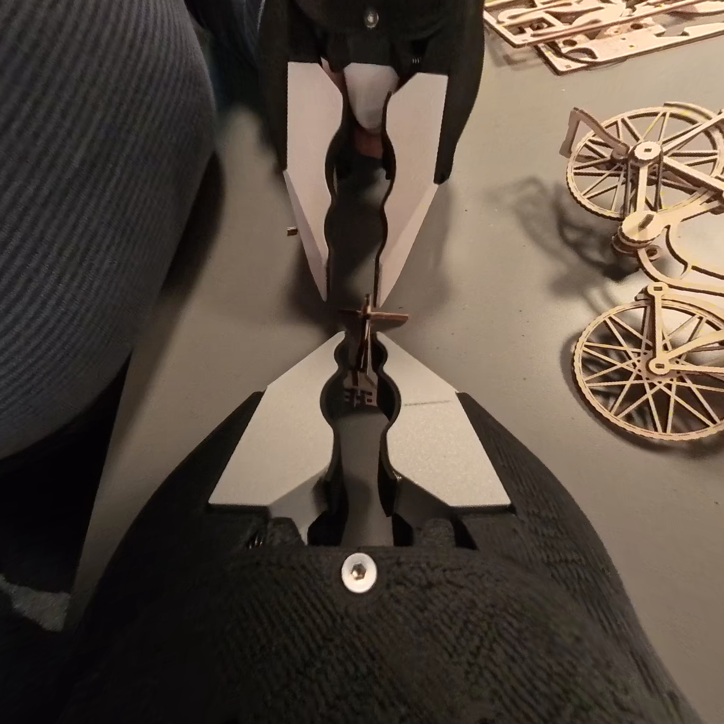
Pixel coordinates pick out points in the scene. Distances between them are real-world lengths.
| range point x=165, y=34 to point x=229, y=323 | 144 millimetres. |
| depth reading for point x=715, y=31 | 235 millimetres. |
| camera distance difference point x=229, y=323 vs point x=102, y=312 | 37 millimetres. |
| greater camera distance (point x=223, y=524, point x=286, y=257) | Point x=286, y=257. |
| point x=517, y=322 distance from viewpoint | 167 millimetres. |
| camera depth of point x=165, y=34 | 150 millimetres. |
